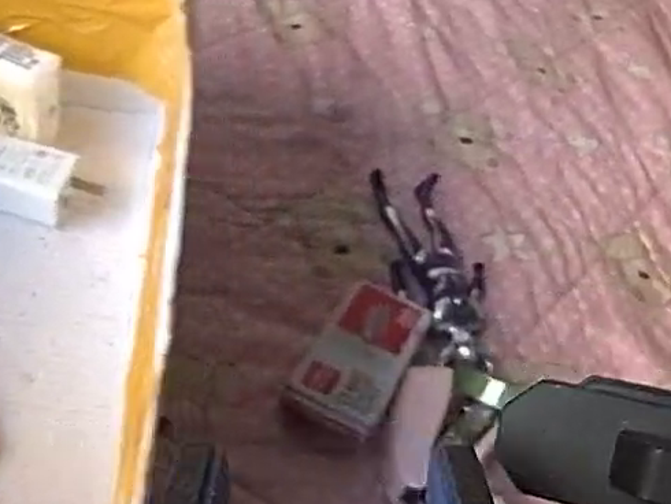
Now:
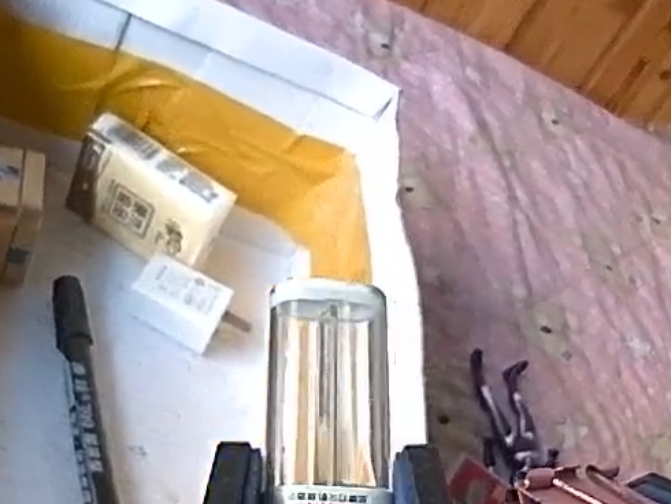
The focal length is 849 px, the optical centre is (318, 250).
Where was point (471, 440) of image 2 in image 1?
[375, 266]
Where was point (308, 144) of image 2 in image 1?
out of view
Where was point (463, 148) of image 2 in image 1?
out of view
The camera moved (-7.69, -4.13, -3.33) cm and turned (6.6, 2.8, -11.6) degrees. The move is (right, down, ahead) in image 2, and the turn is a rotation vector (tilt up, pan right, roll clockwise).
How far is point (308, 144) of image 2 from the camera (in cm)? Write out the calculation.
Same point in image 1: out of view, so can't triangulate
Depth by eye: about 40.8 cm
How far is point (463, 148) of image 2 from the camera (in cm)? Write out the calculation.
Same point in image 1: out of view, so can't triangulate
Depth by eye: about 62.9 cm
